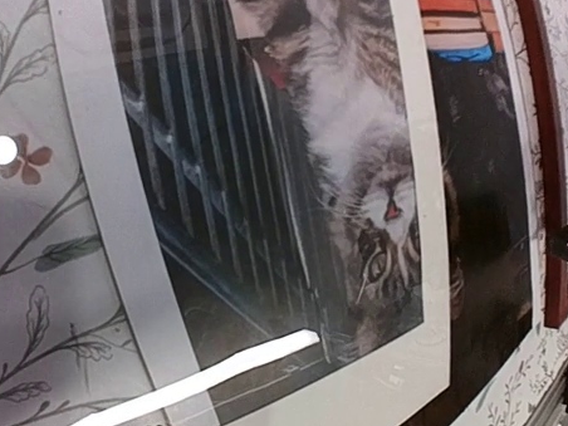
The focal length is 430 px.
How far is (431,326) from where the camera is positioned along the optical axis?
207 mm

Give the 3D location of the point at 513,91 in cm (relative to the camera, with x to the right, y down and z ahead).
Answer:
(16.4, -8.9, 27.0)

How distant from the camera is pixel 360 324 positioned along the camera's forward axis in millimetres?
175

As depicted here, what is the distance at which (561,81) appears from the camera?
35.5 centimetres

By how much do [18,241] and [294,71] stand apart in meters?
0.11

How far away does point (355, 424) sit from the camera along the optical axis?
17.6 cm

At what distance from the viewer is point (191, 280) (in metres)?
0.13

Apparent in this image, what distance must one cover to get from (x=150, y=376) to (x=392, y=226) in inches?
4.68

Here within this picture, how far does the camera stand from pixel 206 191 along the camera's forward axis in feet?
0.43

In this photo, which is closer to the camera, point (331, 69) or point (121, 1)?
point (121, 1)

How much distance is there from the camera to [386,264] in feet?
0.60

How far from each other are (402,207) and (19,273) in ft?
0.51

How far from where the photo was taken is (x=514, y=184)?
0.27 metres

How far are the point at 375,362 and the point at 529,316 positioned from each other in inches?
7.71

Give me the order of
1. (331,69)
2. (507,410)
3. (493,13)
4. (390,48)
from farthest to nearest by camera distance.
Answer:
(507,410) > (493,13) > (390,48) > (331,69)

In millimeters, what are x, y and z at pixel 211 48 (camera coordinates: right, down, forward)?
(-23, -54, 131)

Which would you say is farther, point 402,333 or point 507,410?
point 507,410

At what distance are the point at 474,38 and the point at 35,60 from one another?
24.0cm

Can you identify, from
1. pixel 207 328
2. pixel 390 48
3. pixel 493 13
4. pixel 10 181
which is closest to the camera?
pixel 10 181

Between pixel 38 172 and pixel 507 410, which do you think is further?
pixel 507 410

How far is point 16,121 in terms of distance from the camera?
97 millimetres

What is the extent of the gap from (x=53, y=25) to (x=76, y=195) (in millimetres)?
49

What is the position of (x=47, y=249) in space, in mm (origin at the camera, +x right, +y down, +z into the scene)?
(-64, 9, 104)
